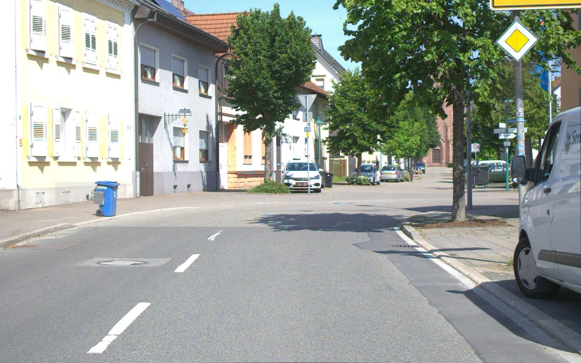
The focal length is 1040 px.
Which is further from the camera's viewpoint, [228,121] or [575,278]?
[228,121]

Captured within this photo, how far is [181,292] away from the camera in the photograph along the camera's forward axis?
1216 centimetres

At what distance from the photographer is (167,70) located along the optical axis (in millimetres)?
41472

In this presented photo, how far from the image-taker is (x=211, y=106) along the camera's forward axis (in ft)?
156

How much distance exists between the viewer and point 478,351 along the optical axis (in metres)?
8.43

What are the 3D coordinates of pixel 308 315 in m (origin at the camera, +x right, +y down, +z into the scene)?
(0.20, 1.37, 10.38)

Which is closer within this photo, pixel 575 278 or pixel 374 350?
pixel 374 350

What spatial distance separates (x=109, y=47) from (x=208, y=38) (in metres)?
9.76

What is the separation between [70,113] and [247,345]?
80.8ft

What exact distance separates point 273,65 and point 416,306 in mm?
33474

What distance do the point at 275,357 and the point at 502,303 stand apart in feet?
12.5

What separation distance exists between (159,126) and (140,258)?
1002 inches

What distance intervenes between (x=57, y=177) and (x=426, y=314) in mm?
22717

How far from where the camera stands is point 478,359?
26.2 ft

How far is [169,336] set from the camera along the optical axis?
29.4 feet

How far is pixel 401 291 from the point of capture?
479 inches

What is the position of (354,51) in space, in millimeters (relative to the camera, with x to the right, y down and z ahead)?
(1294, -2462, 20369)

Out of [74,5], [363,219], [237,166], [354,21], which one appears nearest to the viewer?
[354,21]

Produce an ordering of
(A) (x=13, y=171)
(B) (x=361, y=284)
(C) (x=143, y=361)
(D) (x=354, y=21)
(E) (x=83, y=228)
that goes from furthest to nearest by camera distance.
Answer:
(A) (x=13, y=171) → (E) (x=83, y=228) → (D) (x=354, y=21) → (B) (x=361, y=284) → (C) (x=143, y=361)

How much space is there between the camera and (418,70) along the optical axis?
22.4 meters

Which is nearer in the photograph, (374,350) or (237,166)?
(374,350)

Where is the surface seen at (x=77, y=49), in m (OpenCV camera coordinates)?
(-6.62, -4.00, 32.48)

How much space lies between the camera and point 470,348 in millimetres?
8504
